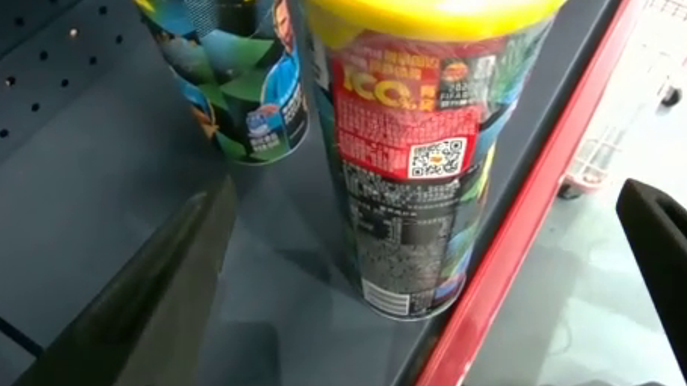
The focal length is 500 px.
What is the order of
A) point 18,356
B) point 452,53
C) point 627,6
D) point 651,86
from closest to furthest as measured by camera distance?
point 452,53 < point 18,356 < point 627,6 < point 651,86

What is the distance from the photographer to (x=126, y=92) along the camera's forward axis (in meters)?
0.369

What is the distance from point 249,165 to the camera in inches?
12.86

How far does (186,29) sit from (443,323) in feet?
0.646

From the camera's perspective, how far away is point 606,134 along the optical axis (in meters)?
1.381

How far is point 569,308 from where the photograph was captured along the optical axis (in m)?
1.223

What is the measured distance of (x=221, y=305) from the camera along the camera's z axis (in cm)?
28.2

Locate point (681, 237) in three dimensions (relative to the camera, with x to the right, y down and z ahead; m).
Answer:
(0.069, 0.009, 0.093)

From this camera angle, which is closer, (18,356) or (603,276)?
(18,356)

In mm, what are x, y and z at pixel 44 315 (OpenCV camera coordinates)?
(-166, 69, 288)

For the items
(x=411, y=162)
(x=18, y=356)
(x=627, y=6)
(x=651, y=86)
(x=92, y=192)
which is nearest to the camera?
(x=411, y=162)

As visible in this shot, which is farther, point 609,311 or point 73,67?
point 609,311

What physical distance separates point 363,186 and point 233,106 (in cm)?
14.6

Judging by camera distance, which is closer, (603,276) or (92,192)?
(92,192)

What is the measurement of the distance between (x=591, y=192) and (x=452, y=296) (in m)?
1.217

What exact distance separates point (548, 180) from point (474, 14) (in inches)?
10.08

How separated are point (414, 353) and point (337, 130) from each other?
16.1 cm

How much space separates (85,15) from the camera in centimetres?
34.8

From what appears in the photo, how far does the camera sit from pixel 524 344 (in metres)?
1.180

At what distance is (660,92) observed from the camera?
1.414 meters

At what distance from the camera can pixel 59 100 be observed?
14.07 inches

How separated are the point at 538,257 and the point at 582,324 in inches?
8.12

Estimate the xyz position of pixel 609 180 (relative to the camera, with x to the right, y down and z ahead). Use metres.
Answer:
(0.748, -0.036, 1.325)
